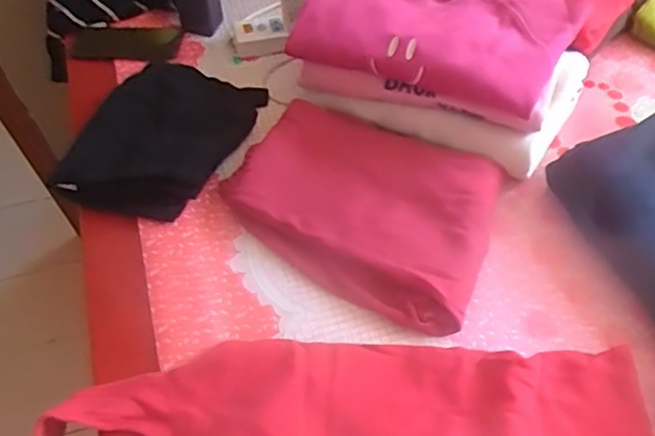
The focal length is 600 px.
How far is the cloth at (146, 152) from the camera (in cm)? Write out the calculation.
Edges: (51, 185), (268, 93)
True span ≈ 30.5 cm
Span in pixels = √((268 − 51)² + (185 − 93)²) = 236 px
Distance = focal length × true span / span in pixels = 600 × 30.5 / 236 = 77.5 cm
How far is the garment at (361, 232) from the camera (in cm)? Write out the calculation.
Edges: (220, 183), (481, 269)
True span ≈ 33.5 cm
Span in pixels = √((481 − 220)² + (269 − 183)²) = 275 px
Distance = focal length × true span / span in pixels = 600 × 33.5 / 275 = 73.1 cm
